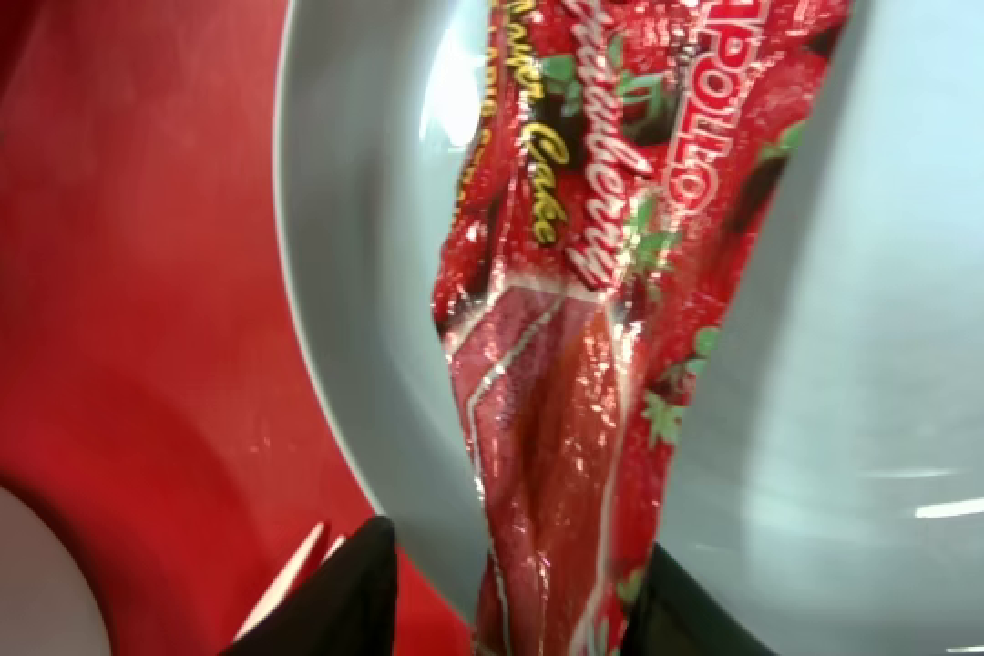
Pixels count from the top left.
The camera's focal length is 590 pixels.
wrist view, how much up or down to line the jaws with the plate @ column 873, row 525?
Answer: 0.001 metres up
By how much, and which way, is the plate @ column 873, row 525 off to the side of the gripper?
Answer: 0.062 metres to the right
